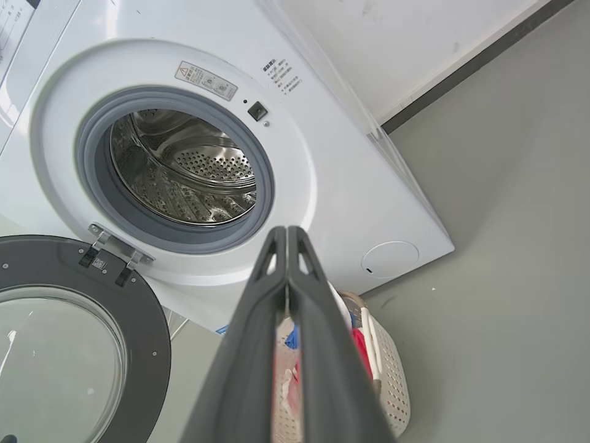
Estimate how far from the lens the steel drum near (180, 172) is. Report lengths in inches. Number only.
36.8
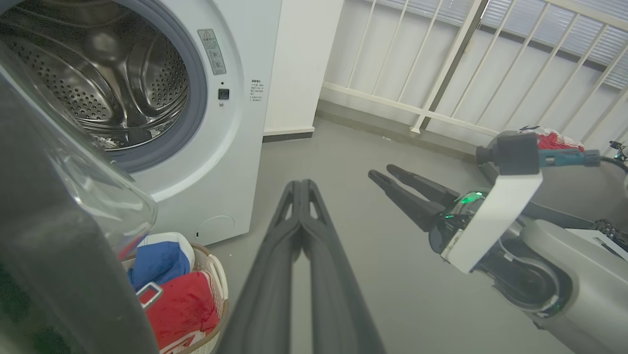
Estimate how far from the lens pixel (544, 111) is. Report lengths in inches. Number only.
62.0
